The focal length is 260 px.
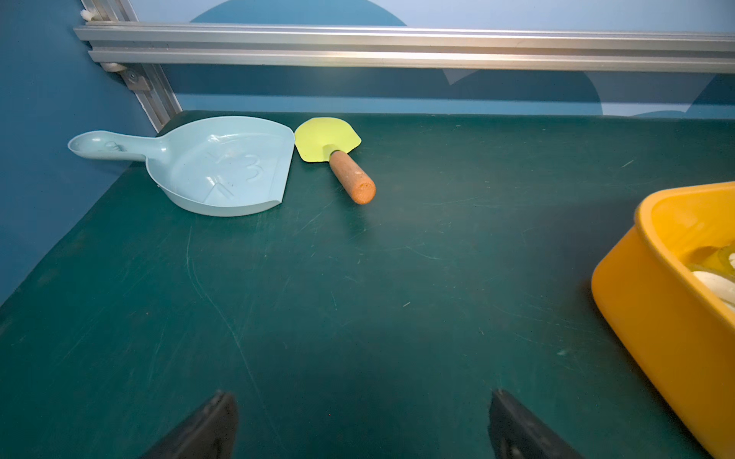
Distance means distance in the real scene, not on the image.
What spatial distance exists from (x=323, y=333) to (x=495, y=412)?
112 mm

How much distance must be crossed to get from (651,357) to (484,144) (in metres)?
0.239

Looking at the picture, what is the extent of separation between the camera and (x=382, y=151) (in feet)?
0.984

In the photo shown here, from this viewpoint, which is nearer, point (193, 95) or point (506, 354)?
point (506, 354)

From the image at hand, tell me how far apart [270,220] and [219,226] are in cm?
4.4

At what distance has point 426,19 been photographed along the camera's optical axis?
319 millimetres

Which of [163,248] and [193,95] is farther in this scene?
[193,95]

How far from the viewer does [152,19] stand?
1.049ft

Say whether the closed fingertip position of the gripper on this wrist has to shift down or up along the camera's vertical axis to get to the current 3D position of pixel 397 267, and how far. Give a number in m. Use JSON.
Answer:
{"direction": "up", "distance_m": 0.033}

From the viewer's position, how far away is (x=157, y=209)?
0.797ft

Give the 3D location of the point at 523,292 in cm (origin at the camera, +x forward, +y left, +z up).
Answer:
(19.3, -12.0, -3.4)

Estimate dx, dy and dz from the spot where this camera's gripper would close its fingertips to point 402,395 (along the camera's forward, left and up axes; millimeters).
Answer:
(56, -23, -33)

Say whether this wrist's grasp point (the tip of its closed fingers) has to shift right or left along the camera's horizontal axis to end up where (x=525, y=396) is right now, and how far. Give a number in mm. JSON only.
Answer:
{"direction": "right", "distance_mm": 95}

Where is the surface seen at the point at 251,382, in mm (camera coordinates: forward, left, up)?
(155, 67, -78)

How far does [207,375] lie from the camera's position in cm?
15.7

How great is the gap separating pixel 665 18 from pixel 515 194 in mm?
294

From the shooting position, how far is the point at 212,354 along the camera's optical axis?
0.165m

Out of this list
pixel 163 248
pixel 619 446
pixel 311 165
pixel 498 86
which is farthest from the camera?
pixel 498 86

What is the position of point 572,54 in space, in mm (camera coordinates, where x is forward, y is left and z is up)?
(304, -248, 210)

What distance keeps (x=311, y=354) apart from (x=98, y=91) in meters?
0.375

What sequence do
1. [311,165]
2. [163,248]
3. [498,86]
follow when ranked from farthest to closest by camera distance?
[498,86] > [311,165] > [163,248]

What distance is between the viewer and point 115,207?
245 mm

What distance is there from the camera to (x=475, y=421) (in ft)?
0.471

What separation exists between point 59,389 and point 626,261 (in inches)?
14.04

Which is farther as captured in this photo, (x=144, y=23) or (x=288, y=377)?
(x=144, y=23)

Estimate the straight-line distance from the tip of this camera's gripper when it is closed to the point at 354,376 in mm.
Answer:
68

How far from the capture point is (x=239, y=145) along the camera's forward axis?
0.294 metres
